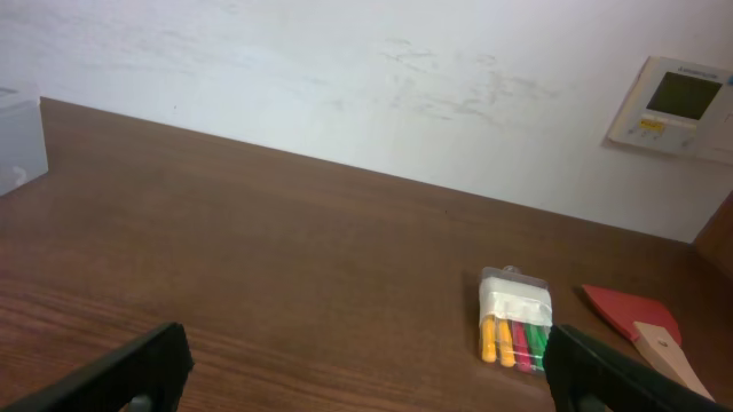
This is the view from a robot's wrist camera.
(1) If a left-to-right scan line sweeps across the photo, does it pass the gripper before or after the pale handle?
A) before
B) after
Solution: A) before
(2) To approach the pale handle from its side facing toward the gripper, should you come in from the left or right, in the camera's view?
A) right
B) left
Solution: B) left
